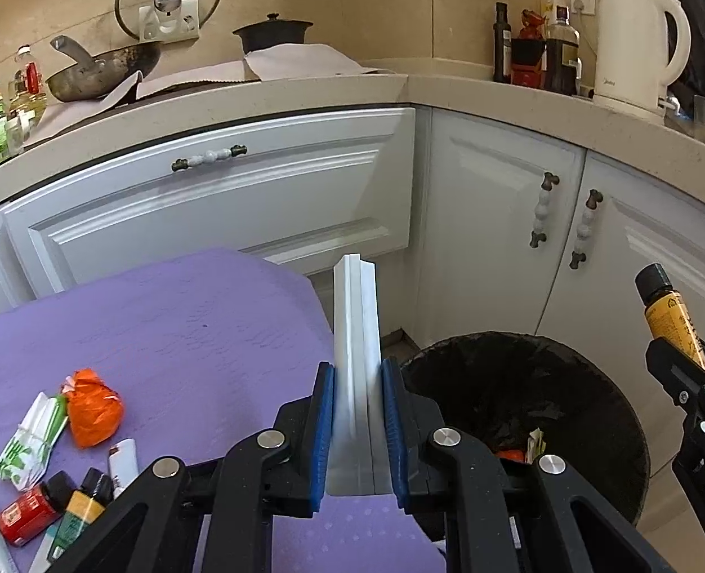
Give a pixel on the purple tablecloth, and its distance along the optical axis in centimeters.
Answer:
(155, 330), 25.4 centimeters

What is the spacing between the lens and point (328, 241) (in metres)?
0.68

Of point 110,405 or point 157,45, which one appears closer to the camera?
point 110,405

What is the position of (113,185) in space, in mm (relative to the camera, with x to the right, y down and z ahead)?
(-370, -156, 424)

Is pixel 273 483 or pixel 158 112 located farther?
pixel 158 112

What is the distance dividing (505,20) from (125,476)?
3.465 ft

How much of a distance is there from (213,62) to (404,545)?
1.19 meters

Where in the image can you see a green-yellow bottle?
(80, 513)

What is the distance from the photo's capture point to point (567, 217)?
41.9 centimetres

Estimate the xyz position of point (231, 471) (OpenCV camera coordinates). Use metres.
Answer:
(-0.026, 0.039, 0.062)

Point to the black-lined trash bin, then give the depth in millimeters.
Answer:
(600, 416), 267 millimeters

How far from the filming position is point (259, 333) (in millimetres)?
252

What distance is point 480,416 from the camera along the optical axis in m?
0.37

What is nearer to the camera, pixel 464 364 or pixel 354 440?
pixel 354 440

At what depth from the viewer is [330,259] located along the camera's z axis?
2.308 feet

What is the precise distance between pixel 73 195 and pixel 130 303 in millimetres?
292

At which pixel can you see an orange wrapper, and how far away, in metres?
[93, 407], 0.155 metres

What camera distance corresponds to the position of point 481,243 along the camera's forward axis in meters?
0.61

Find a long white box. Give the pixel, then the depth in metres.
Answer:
(355,336), 0.122 metres

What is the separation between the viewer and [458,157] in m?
0.59

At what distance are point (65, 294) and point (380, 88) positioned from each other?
0.61 m

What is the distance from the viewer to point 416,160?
27.04 inches

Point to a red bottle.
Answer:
(28,508)
